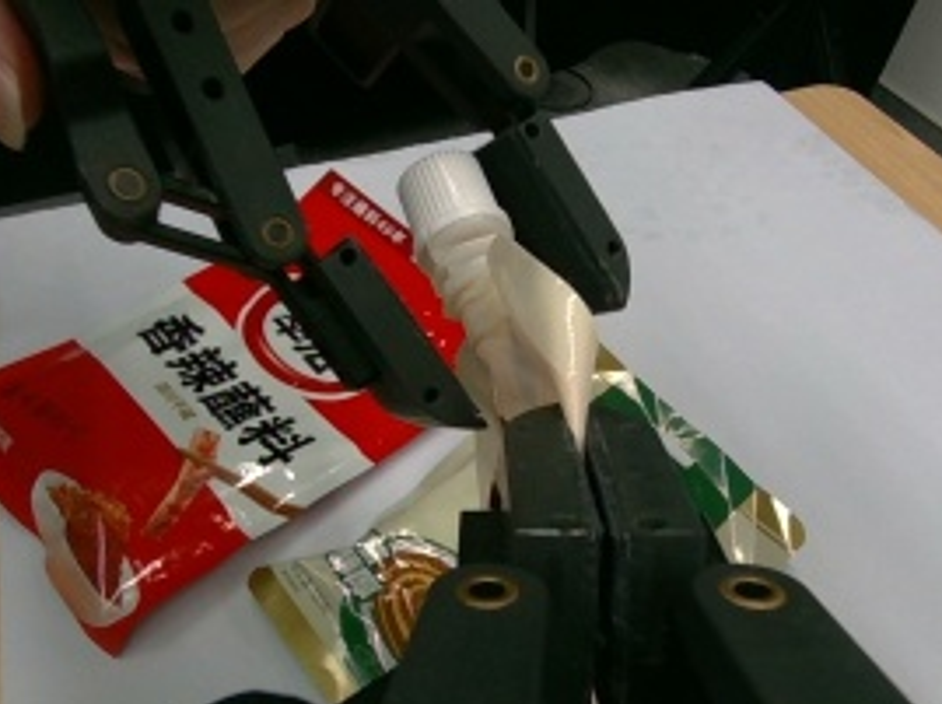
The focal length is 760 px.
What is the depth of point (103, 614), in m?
0.270
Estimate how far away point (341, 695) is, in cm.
26.0
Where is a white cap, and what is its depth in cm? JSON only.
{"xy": [442, 183], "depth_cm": 12.0}
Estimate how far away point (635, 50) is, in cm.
138.6
